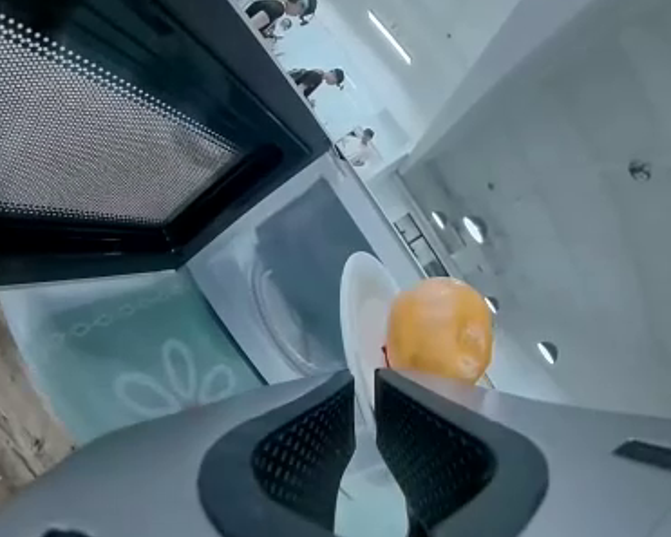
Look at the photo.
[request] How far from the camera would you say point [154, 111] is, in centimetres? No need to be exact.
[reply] 12cm
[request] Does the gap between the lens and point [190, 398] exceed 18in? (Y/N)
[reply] N
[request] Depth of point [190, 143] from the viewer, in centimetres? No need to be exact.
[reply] 16cm
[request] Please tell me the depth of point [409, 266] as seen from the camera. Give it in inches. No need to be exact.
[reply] 11in
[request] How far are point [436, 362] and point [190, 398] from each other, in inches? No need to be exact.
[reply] 9in
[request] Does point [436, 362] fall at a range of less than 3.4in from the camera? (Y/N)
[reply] N
